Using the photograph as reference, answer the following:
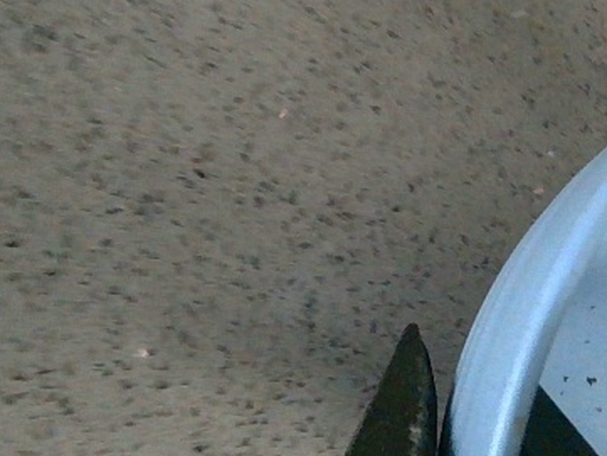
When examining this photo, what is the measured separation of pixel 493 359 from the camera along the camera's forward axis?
0.234 feet

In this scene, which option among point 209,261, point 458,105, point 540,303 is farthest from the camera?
point 458,105

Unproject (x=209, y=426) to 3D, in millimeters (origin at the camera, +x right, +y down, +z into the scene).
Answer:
(-20, 43, 150)

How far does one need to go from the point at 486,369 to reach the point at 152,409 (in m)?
0.10

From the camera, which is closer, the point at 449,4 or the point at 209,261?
the point at 209,261

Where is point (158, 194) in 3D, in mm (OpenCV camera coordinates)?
(-32, -8, 155)

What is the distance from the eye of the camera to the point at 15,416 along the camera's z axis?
143 mm

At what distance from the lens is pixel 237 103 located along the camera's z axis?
163 mm

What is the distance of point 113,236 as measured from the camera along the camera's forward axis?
0.15m

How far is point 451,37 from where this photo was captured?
0.18 m

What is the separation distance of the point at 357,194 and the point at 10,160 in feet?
0.25

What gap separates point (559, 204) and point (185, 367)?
9.8 cm

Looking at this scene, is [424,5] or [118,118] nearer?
[118,118]

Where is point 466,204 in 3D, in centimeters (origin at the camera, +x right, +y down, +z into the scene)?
(4.3, -0.6, 17.2)

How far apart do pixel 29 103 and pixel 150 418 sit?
0.239 ft

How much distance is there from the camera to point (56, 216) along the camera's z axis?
150 millimetres

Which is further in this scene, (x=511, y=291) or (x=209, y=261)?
(x=209, y=261)

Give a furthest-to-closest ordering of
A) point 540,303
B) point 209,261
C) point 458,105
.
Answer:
point 458,105 → point 209,261 → point 540,303

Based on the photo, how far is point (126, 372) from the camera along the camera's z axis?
14.8cm

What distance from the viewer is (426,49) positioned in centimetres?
17.7

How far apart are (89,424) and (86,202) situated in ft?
0.15

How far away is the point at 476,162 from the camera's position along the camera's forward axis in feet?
0.57

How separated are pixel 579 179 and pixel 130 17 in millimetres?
119
